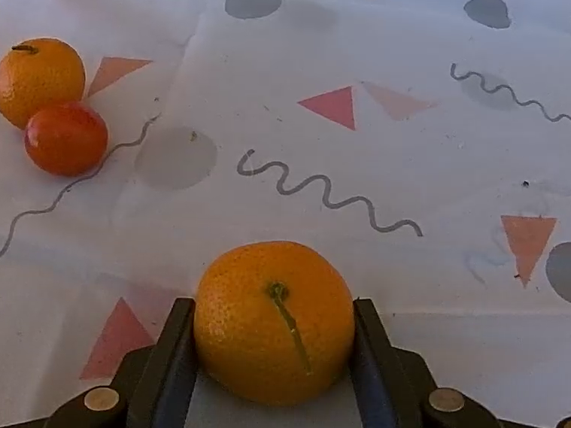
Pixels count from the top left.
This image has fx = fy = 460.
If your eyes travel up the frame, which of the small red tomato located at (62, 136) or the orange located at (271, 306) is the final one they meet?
the small red tomato
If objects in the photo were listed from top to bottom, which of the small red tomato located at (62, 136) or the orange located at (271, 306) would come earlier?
the small red tomato
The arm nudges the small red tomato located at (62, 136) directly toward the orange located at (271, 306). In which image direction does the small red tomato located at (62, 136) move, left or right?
right
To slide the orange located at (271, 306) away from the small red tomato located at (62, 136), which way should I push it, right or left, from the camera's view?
right
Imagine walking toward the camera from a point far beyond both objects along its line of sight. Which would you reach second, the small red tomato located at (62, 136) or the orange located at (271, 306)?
the orange
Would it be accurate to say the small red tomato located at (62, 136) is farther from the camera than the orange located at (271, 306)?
yes
